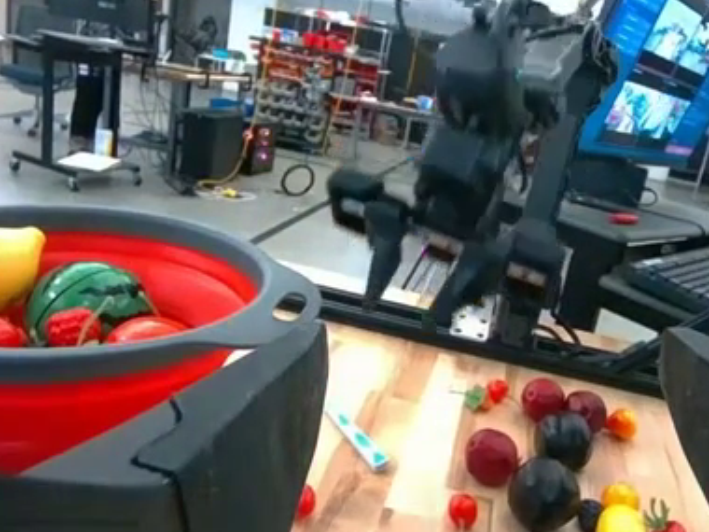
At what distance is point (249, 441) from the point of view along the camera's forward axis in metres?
0.08

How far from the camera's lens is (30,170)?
11.716ft

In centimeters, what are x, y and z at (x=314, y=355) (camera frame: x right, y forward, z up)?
(-0.6, 10.0, -1.4)

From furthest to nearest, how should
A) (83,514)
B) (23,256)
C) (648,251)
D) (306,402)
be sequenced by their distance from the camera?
1. (648,251)
2. (23,256)
3. (306,402)
4. (83,514)

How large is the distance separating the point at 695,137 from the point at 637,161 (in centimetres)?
24.5

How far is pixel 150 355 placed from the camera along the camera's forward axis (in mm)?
239

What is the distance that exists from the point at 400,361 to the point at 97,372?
0.52 m

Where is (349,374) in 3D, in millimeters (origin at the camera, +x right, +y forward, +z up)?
(-2, 680, -119)

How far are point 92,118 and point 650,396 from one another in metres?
3.93

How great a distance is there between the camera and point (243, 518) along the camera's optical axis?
0.08 meters

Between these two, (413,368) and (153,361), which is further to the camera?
(413,368)

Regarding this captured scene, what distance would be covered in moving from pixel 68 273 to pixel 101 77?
3.98 meters

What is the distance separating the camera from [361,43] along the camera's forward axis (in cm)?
462.2

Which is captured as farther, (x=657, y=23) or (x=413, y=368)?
(x=657, y=23)

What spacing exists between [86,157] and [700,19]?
3.50m

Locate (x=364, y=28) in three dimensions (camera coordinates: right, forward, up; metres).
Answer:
(0.088, 4.577, 1.809)

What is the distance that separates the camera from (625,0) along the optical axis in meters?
0.96

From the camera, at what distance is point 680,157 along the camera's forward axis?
1.36m

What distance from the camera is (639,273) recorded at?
36.37 inches

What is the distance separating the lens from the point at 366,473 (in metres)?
0.53

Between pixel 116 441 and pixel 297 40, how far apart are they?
191.14 inches

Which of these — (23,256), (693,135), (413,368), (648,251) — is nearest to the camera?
(23,256)

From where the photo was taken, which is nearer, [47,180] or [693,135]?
[693,135]
